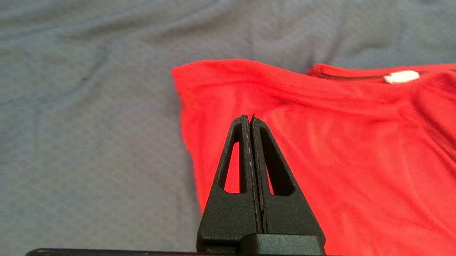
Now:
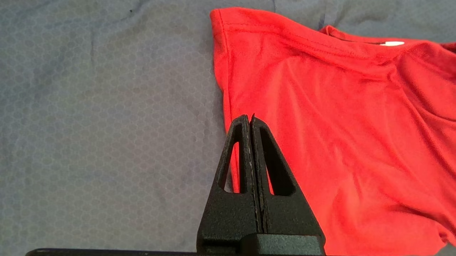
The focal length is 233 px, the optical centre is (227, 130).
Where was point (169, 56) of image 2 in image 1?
[129, 125]
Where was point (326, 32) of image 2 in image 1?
[317, 73]
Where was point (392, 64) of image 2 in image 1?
[405, 100]
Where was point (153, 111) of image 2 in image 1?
[112, 192]
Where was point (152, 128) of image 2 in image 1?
[112, 213]
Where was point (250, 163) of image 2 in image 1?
on the gripper
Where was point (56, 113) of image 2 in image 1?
out of view
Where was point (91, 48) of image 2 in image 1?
[36, 128]
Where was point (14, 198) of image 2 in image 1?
out of view
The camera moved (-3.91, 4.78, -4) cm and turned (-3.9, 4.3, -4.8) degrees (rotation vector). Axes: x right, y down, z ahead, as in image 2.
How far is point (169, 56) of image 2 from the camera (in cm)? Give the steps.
Same point in image 1: (129, 125)
Lens distortion: small
Corrected for the turn = (129, 125) rotated by (3.9, -4.3, 4.8) degrees = (109, 99)
Parallax in x = 109 − 169 = -60 px
Pixels from centre = 109 − 227 = -118 px
Depth = (focal length × move right − pixels from centre × move ahead) ÷ parallax = (233 × (-3.91) − (-118) × (-4)) ÷ (-60) = (-911.03 − 472) ÷ (-60) = -1383.03 ÷ (-60) = 23.1 cm
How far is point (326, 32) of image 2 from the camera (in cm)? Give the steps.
Same point in image 1: (317, 73)
Lens distortion: small
Corrected for the turn = (317, 73) rotated by (3.9, -4.3, 4.8) degrees = (304, 65)
Parallax in y = 65 − 32 = 33 px
Pixels from centre = 65 − 130 = -65 px
Depth = (focal length × move down − pixels from centre × move ahead) ÷ parallax = (233 × 4.78 − (-65) × (-4)) ÷ 33 = (1113.74 − 260) ÷ 33 = 853.74 ÷ 33 = 25.9 cm
